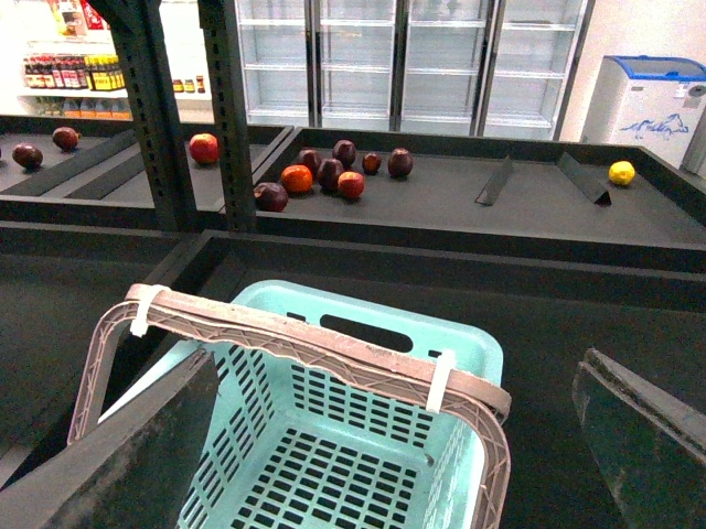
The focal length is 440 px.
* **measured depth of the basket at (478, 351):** 432 millimetres
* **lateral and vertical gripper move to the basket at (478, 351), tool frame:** Right: 115 millimetres; down: 216 millimetres
